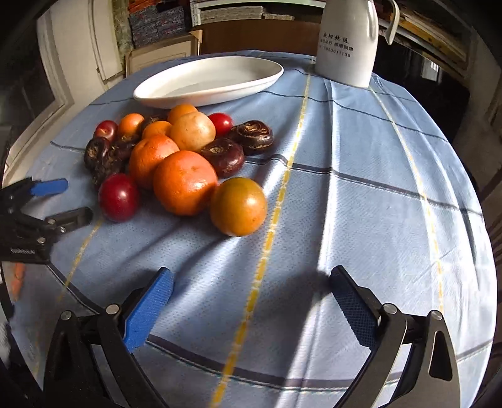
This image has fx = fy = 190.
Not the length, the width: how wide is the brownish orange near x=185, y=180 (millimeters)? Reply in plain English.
43 mm wide.
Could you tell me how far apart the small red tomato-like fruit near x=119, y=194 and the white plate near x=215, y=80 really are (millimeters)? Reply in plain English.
Looks like 297 mm.
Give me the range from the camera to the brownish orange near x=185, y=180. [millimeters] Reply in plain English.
About 115 mm from the camera.
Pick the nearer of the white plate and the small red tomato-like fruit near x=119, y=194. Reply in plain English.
It looks like the small red tomato-like fruit is nearer.
